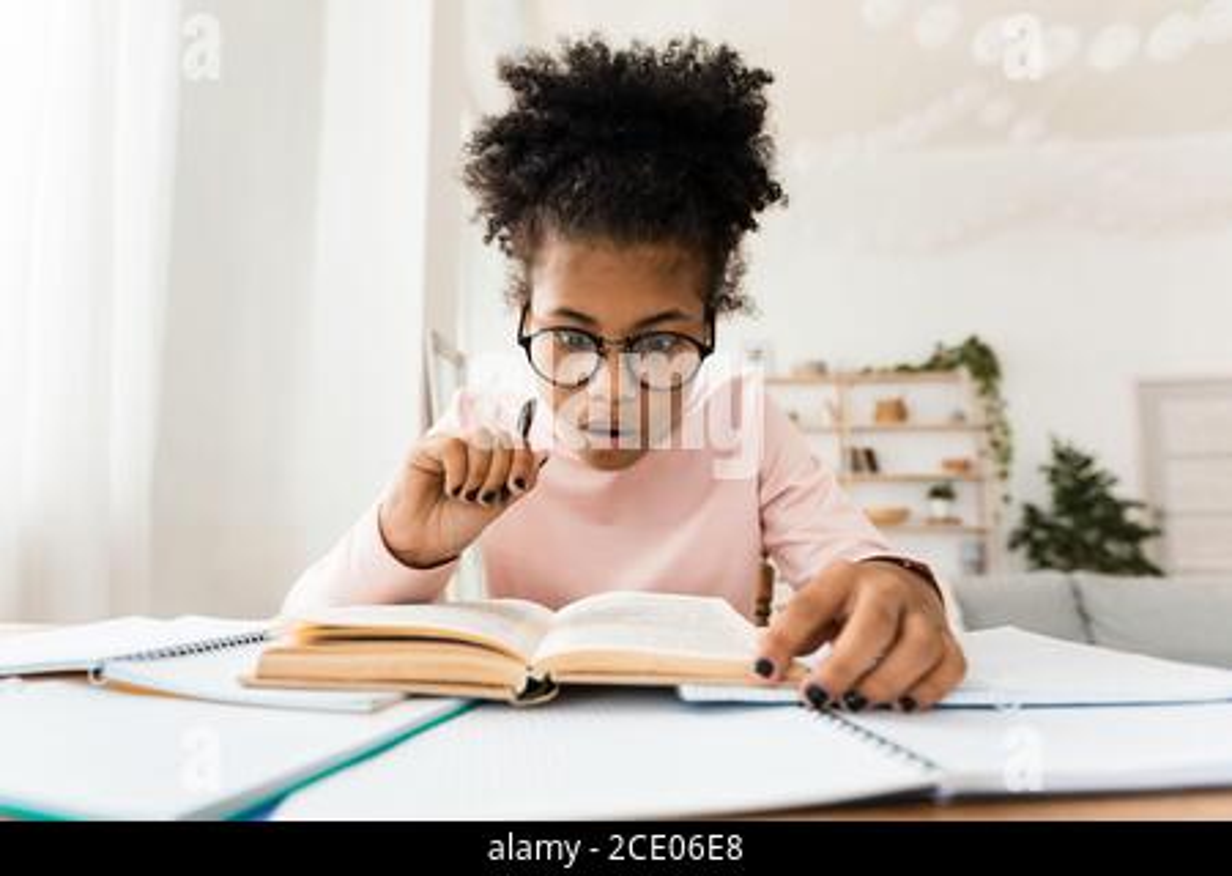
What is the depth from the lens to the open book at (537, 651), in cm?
48.9
